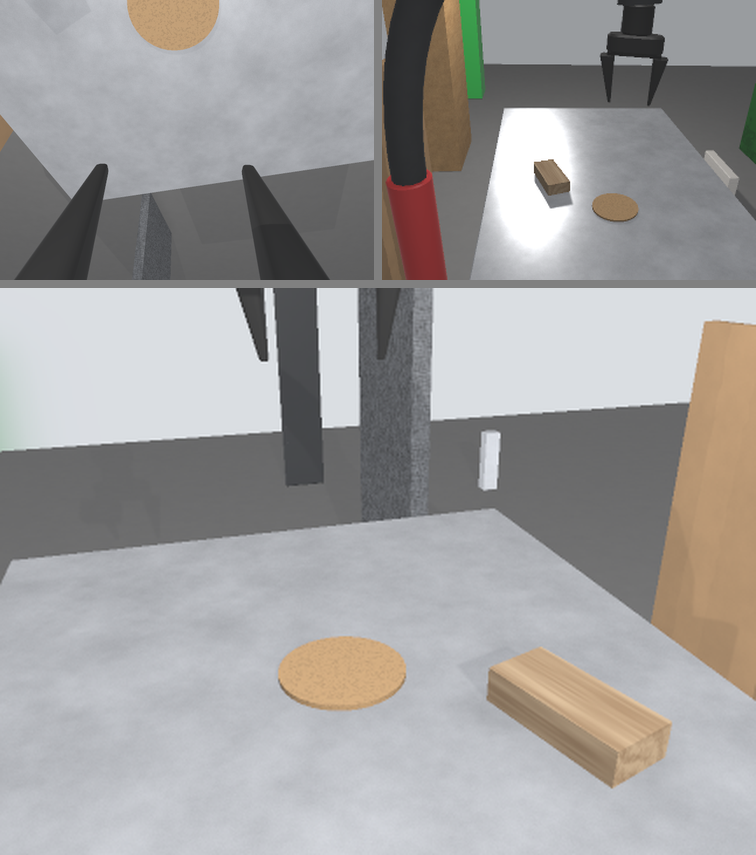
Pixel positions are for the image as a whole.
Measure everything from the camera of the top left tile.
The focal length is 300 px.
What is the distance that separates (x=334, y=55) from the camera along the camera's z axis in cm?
33.7

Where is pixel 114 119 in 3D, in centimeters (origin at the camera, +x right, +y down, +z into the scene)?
(-9.6, -2.7, 39.7)

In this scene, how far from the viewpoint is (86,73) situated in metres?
0.35

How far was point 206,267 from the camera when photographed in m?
2.75

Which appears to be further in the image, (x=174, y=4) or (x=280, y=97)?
(x=280, y=97)

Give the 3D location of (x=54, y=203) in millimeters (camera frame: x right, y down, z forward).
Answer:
(-901, 433, 2027)

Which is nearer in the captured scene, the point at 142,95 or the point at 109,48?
the point at 109,48

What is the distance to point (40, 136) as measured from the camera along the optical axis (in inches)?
16.41

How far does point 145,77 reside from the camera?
13.92 inches

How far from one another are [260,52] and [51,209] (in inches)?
82.54

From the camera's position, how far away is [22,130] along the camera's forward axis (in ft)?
1.34

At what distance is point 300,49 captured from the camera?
0.33 m

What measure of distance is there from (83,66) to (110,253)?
98.40 inches

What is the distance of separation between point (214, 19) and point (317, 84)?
0.15 metres

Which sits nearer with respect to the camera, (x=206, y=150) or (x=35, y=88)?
(x=35, y=88)

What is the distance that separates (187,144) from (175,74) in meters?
0.12

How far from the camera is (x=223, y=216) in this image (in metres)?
2.16
